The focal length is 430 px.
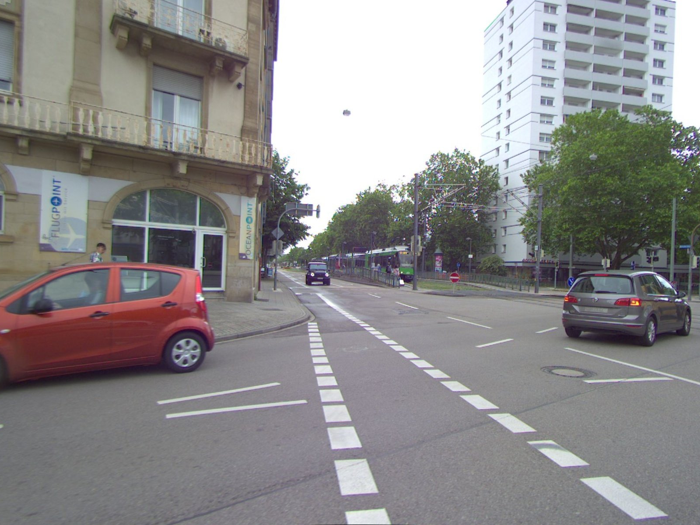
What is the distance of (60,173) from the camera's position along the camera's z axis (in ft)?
41.8

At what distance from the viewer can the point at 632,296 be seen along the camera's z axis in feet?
28.6

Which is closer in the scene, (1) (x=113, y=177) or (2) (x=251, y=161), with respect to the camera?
(1) (x=113, y=177)

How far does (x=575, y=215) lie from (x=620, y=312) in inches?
1786

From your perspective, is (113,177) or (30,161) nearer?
(30,161)

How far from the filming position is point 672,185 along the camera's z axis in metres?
42.7

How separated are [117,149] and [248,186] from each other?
416 cm

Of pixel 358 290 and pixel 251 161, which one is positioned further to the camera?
pixel 358 290

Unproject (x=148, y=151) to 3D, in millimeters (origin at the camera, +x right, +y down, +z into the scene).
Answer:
(-6165, -3263, 13450)

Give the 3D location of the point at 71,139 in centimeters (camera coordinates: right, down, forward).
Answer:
(-783, -334, 1243)

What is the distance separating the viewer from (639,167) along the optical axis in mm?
44235

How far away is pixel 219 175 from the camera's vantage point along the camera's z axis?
15.4 meters

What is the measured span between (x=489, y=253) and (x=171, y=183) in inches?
2206

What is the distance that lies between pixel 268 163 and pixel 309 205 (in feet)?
41.7

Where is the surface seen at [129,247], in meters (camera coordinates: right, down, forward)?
(-9.36, -0.59, 18.62)

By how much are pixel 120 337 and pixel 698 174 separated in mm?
56684

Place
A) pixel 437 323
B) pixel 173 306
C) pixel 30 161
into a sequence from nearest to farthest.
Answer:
pixel 173 306, pixel 437 323, pixel 30 161

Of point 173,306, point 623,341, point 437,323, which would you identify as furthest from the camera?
point 437,323

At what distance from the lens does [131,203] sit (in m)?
14.0

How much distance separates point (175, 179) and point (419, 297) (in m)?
11.6

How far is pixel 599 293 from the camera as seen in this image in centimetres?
903

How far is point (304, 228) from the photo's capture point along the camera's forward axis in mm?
47995

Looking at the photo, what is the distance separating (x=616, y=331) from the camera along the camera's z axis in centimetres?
1014
